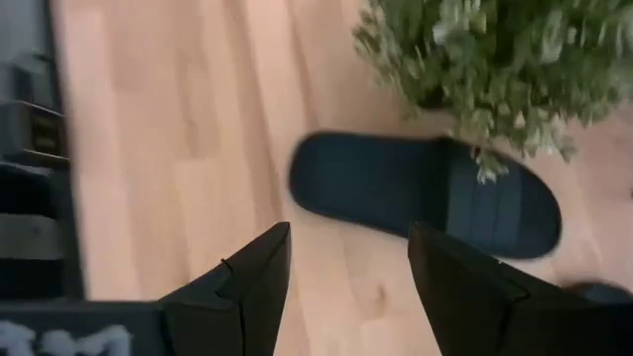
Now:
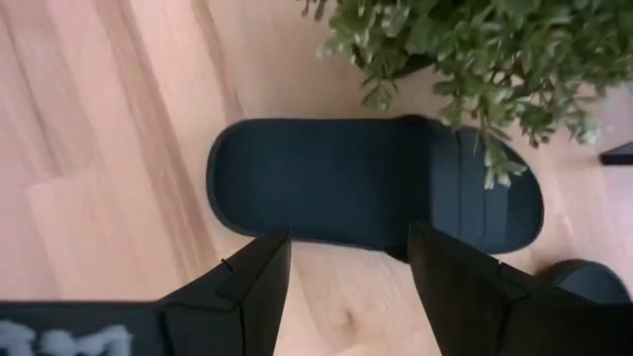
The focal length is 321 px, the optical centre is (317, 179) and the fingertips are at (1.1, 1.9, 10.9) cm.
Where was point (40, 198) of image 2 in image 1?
[181, 172]
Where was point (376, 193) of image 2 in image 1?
[410, 191]
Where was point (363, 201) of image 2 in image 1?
[400, 196]
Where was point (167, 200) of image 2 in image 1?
[259, 183]
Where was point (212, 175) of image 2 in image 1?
[292, 167]
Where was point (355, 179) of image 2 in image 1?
[395, 180]
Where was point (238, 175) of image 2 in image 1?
[310, 169]
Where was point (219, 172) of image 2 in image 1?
[297, 165]
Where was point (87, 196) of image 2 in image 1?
[209, 174]
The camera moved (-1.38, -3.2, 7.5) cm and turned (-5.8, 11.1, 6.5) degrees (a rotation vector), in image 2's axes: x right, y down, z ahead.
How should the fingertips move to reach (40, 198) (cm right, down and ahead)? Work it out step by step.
Same point in image 1: (181, 172)
Lens distortion: small
With the camera's turn undone = (181, 172) rotated by (5.8, -11.1, -6.5) degrees = (97, 158)
Parallax in x = 97 - 40 = 57 px
Pixels from centre = 97 - 317 = -220 px
Depth = (focal length * move right - pixels from centre * move ahead) / parallax = (321 * (-1.38) - (-220) * 7.5) / 57 = (-442.98 - (-1650)) / 57 = 1207.02 / 57 = 21.2 cm
Right of the camera ≈ -18.6 cm
Down from the camera ≈ 1.2 cm
Offset = (right, down, depth) - fingertips = (-18.6, 1.2, 21.2) - (1.1, 1.9, 10.9) = (-19.7, -0.7, 10.3) cm
Would closing now pinch that exact spot? no
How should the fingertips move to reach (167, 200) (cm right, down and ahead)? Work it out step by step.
Same point in image 1: (259, 183)
Lens distortion: small
With the camera's turn undone = (259, 183) rotated by (5.8, -11.1, -6.5) degrees = (190, 160)
Parallax in y = 160 - 200 = -40 px
Pixels from centre = 160 - 179 = -19 px
Depth = (focal length * move down - pixels from centre * move ahead) / parallax = (321 * (-3.2) - (-19) * 7.5) / (-40) = (-1027.2 - (-142.5)) / (-40) = -884.7 / (-40) = 22.1 cm
Right of the camera = (x - centre x) * depth / focal length = (167 - 317) * 22.1 / 321 = -10.3 cm
Down from the camera = (y - centre y) * depth / focal length = (200 - 179) * 22.1 / 321 = 1.4 cm
Offset = (right, down, depth) - fingertips = (-10.3, 1.4, 22.1) - (1.1, 1.9, 10.9) = (-11.4, -0.5, 11.2) cm
Would closing now pinch that exact spot? no
